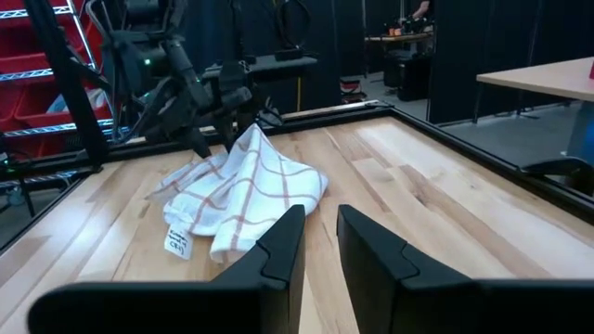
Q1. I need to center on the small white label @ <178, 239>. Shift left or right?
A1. left

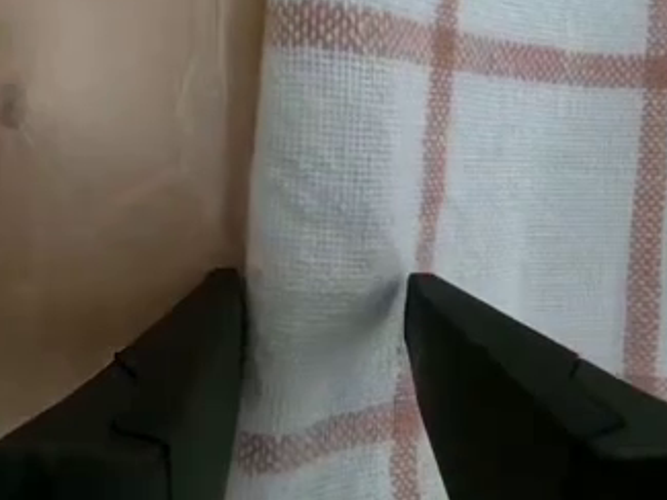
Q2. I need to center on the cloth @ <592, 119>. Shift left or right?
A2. right

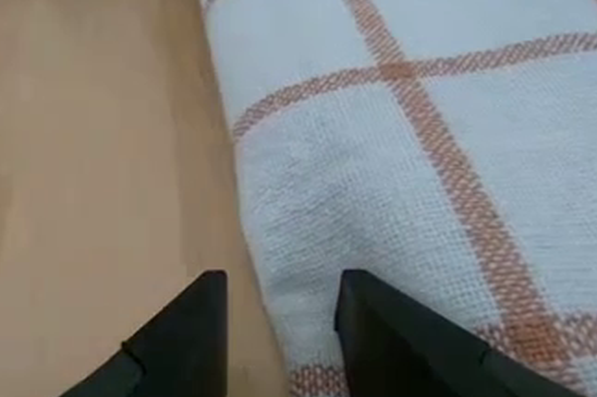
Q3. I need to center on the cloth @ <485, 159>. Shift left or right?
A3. right

